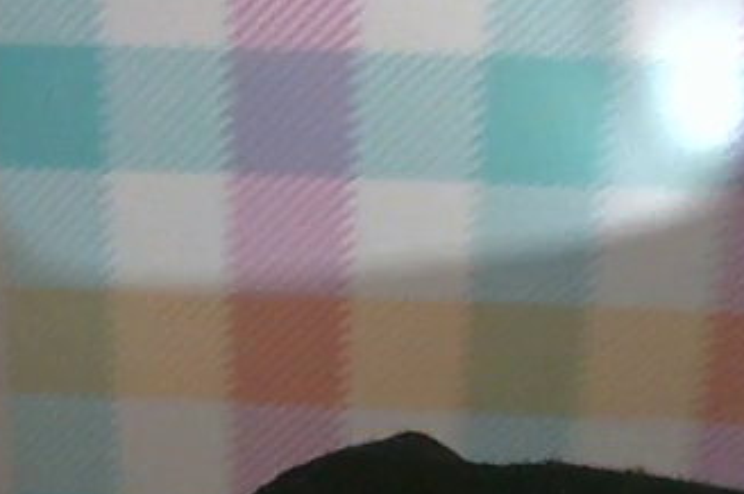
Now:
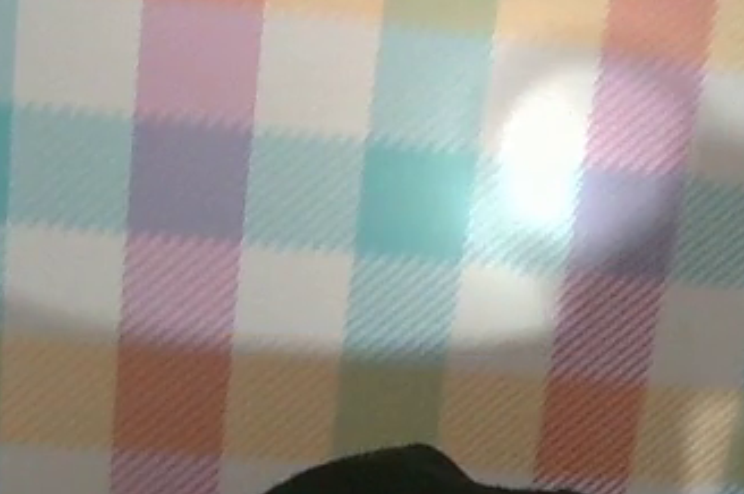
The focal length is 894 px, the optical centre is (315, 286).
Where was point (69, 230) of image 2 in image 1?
[170, 174]
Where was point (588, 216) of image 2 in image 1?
out of view
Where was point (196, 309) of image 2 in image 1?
[307, 251]
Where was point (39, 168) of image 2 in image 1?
[136, 111]
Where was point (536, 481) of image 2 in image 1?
[696, 427]
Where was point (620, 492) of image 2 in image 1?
out of view
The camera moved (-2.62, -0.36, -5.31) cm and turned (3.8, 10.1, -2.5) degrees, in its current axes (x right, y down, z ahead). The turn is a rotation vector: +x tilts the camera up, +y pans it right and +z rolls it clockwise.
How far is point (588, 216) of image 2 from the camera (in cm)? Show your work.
In image 1: out of view, so can't triangulate
Depth by eye ≈ 71.1 cm
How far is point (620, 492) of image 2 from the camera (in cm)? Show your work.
In image 1: out of view, so can't triangulate
Depth by eye ≈ 76.5 cm
